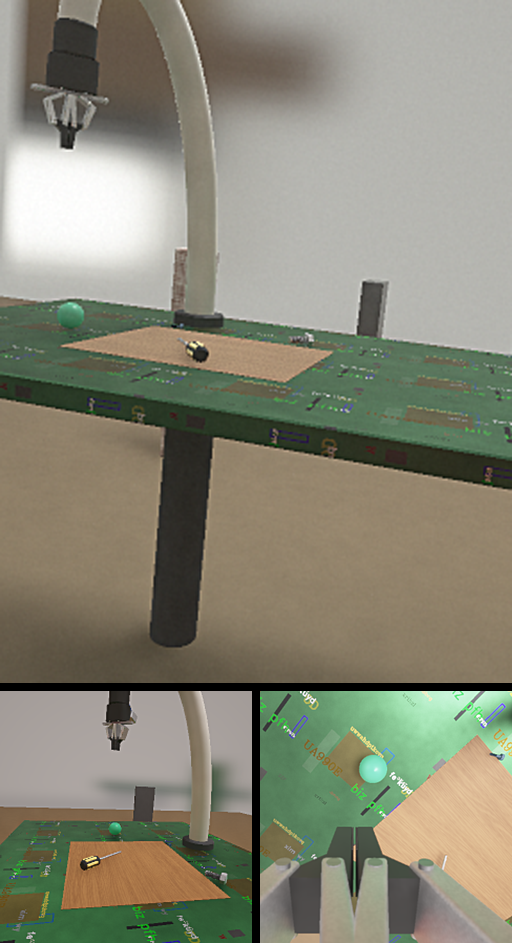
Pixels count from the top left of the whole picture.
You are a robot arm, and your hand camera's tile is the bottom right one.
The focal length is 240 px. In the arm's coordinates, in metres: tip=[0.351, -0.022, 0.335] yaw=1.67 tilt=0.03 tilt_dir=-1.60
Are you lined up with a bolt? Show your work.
Bolt: at (499, 756)
Going straight down, the gripper lands at: (360, 766)
Offset right in the image ≈ 0.199 m
Offset up in the image ≈ 0.012 m
Image right, in the arm's axes = (cos(yaw), sin(yaw)) = (cos(1.67), sin(1.67)) = (-0.099, 0.995)
Image up, in the arm's axes = (-sin(yaw), cos(yaw)) = (-0.995, -0.099)
Move = offset right × image right + offset up × image up = 0.199 × (-0.099, 0.995) + 0.012 × (-0.995, -0.099) = (-0.032, 0.197) m
New position = tip + move = (0.351, -0.022) + (-0.032, 0.197) = (0.319, 0.175) m
Length of the move = √((-0.032)² + 0.197²) = 0.200 m
Lined up (within 0.02 m)? 0.200 ≥ 0.02, so no
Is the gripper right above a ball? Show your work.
Ball: at (373, 769)
Going straight down, the gripper lands at: (360, 766)
Offset right in the image ≈ 0.017 m
Offset up in the image ≈ -0.001 m
Image right, in the arm's axes = (cos(yaw), sin(yaw)) = (cos(1.67), sin(1.67)) = (-0.099, 0.995)
Image up, in the arm's axes = (-sin(yaw), cos(yaw)) = (-0.995, -0.099)
Move = offset right × image right + offset up × image up = 0.017 × (-0.099, 0.995) + (-0.001) × (-0.995, -0.099) = (-0.001, 0.017) m
New position = tip + move = (0.351, -0.022) + (-0.001, 0.017) = (0.350, -0.005) m
Length of the move = √((-0.001)² + 0.017²) = 0.017 m
Lined up (within 0.02 m)? 0.017 < 0.02, so yes
